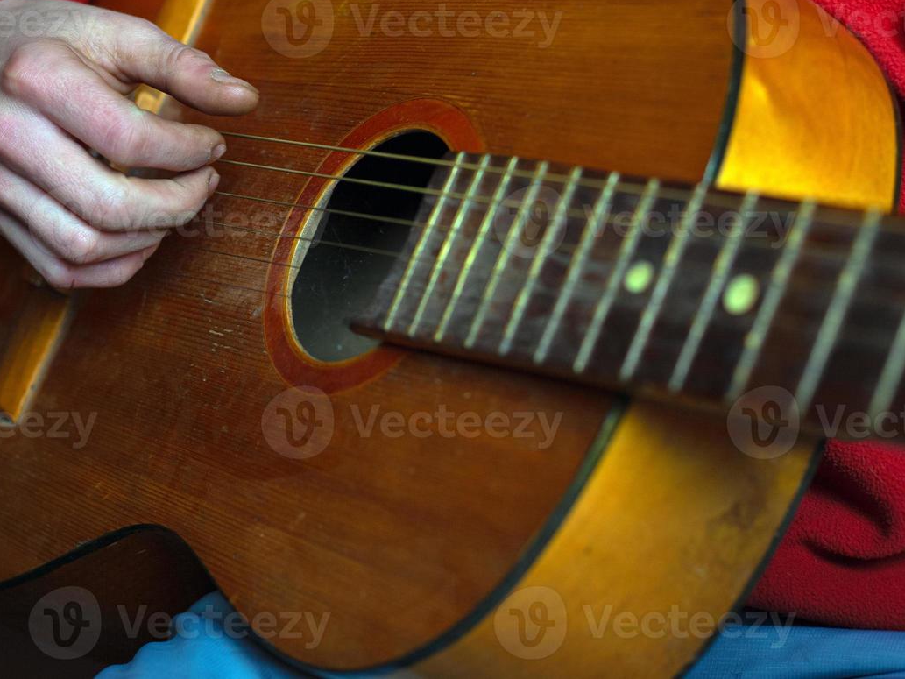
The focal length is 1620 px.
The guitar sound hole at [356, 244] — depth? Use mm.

562

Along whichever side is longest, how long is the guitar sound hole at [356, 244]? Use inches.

3.3

